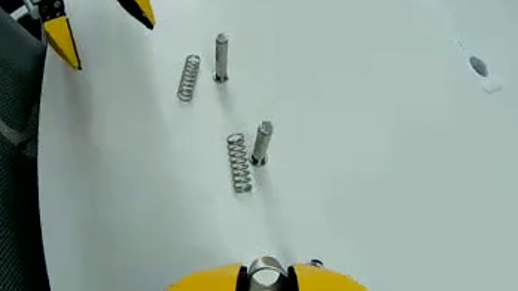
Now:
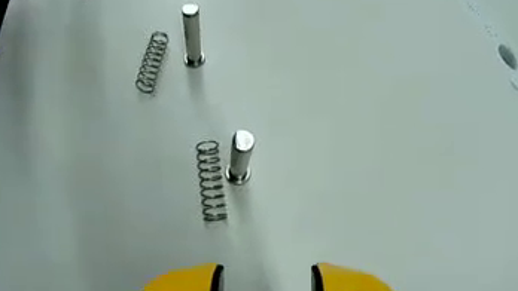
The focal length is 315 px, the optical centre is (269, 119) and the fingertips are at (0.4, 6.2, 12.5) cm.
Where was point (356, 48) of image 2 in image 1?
[347, 66]
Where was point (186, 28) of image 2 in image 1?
[217, 52]
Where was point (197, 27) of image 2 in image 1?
[225, 51]
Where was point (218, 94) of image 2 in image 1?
[242, 103]
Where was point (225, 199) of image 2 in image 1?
[251, 182]
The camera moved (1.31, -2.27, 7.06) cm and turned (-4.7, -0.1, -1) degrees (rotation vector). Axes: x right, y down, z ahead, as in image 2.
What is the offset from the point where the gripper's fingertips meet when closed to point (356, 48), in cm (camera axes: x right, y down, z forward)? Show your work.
In image 1: (347, 66)
Lens distortion: small
Corrected for the turn = (347, 66) rotated by (4.7, 0.1, 1) degrees = (350, 40)
Shift in y = 40 - 48 = -8 px, too small to triangulate
Depth by eye ≈ 28.0 cm
Right of the camera ≈ 8.1 cm
Down from the camera ≈ -6.6 cm
Offset = (right, down, depth) - fingertips = (8.1, -6.6, 28.0) - (0.4, 6.2, 12.5) = (7.7, -12.8, 15.5) cm
Between the fingers? no
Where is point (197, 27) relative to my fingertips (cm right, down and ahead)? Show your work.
In image 1: (225, 51)
Lens distortion: too large to triangulate
Depth by eye ≈ 20.8 cm
Right of the camera ≈ -5.0 cm
Down from the camera ≈ -6.4 cm
Offset = (right, down, depth) - fingertips = (-5.0, -6.4, 20.8) - (0.4, 6.2, 12.5) = (-5.4, -12.6, 8.3) cm
Between the fingers? no
